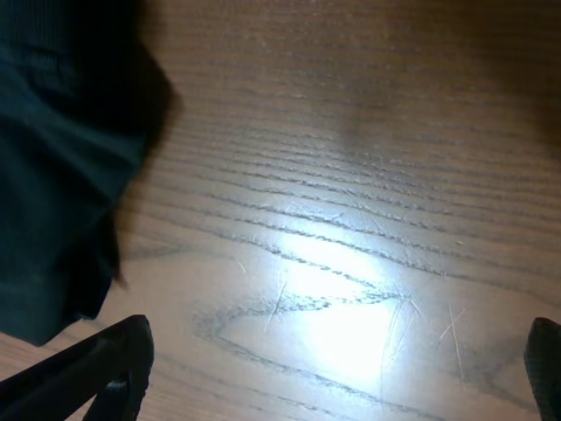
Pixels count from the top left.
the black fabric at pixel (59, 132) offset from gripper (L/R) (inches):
4.8 left
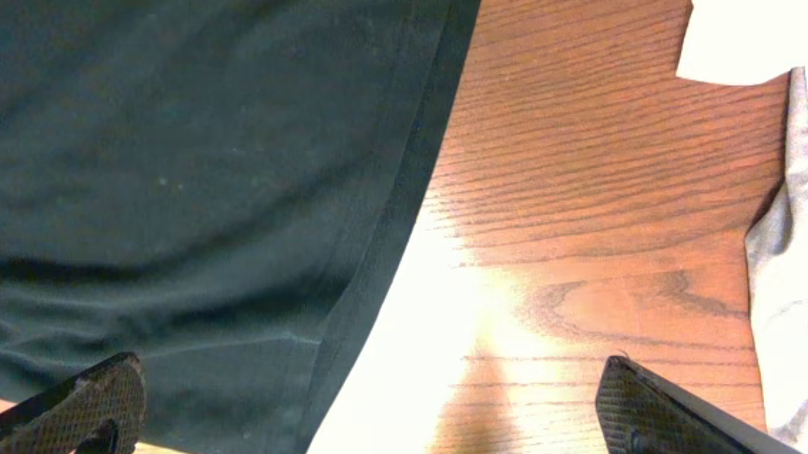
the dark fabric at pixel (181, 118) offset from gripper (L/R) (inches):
4.4 left
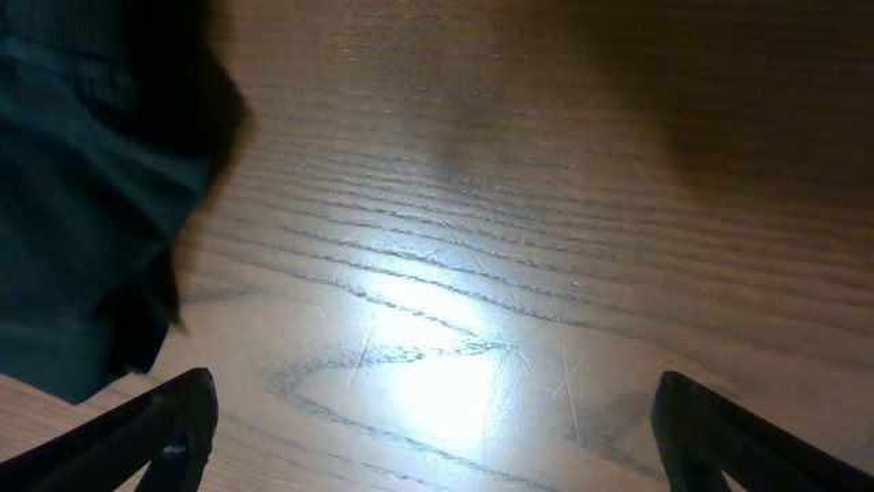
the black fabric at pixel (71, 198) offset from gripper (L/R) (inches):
5.6 left
